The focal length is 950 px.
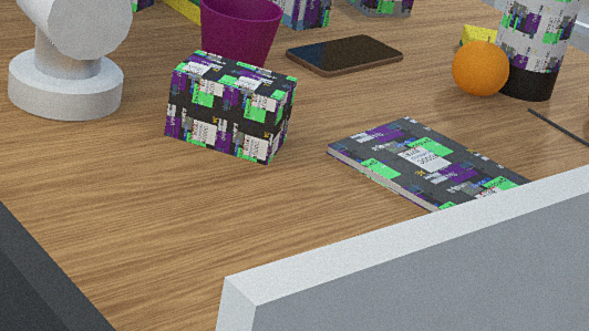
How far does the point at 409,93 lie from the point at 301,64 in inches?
5.16

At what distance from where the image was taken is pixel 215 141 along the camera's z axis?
89.7 cm

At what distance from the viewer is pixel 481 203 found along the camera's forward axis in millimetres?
455

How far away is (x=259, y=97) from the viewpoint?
0.87 metres

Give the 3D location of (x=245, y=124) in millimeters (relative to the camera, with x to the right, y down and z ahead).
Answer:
(-45, -38, 881)

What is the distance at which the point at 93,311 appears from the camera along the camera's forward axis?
1.633 ft

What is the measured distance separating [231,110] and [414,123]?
23.2cm

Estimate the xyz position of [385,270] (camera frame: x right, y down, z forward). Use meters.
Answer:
(0.038, 0.044, 0.398)

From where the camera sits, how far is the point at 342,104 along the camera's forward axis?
1.05m

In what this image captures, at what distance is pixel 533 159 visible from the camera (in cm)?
101.2

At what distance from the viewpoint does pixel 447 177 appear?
0.92 m

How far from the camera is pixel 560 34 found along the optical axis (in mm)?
1125

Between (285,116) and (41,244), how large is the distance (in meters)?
0.28

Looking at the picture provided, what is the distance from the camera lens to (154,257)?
0.73m

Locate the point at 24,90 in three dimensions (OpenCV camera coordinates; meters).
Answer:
(-0.244, -0.069, 0.887)
